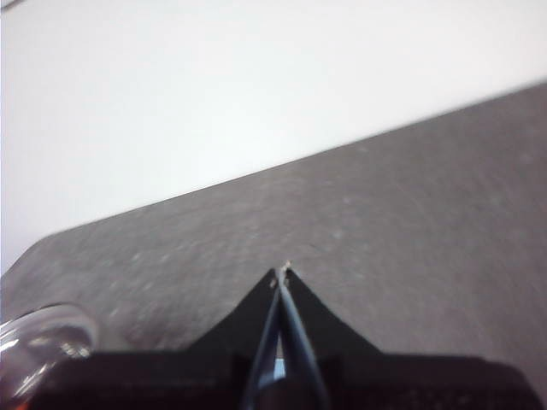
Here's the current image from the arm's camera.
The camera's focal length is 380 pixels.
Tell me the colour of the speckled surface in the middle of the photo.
The speckled surface is dark grey.
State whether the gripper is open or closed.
The gripper looks closed, with its fingertips together.
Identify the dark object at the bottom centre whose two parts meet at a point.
The gripper's fingers
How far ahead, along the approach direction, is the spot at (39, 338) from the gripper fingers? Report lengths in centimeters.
24.0 centimeters.
